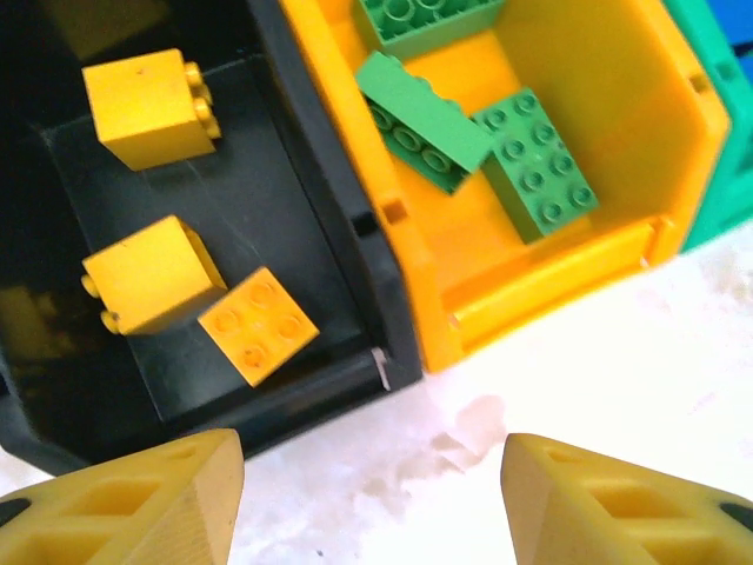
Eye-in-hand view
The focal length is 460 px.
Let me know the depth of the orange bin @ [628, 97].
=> The camera is 17.4 cm from the orange bin @ [628, 97].
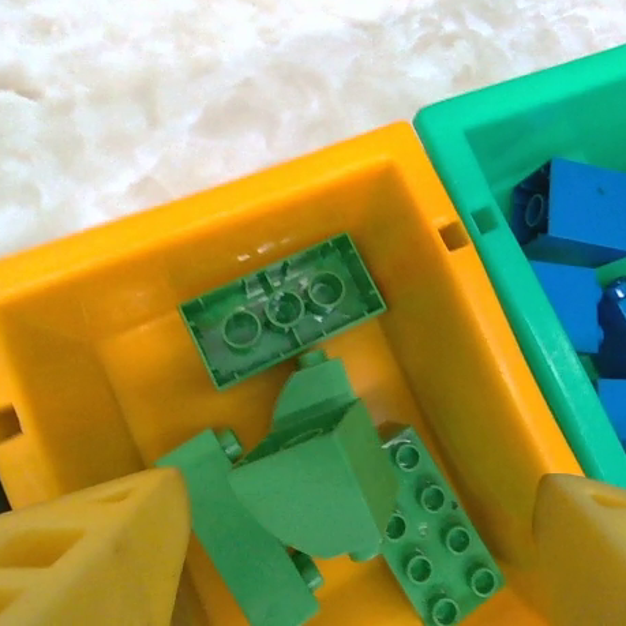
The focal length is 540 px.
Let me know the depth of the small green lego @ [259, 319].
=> The camera is 18.3 cm from the small green lego @ [259, 319].
